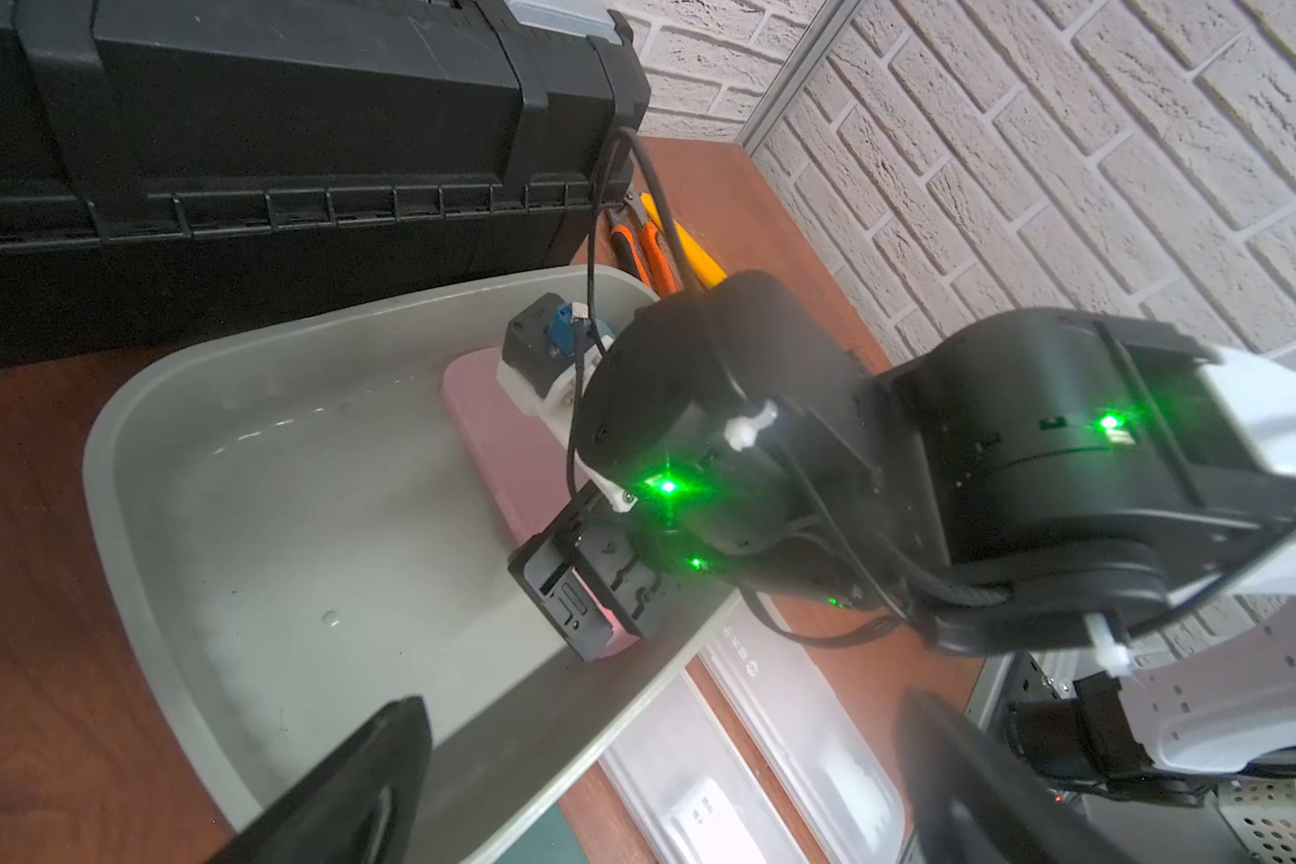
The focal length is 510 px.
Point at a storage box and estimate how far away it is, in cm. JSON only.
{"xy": [284, 508], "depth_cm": 27.2}
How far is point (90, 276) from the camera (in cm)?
21.7
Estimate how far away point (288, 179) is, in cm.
23.9
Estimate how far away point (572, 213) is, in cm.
37.1
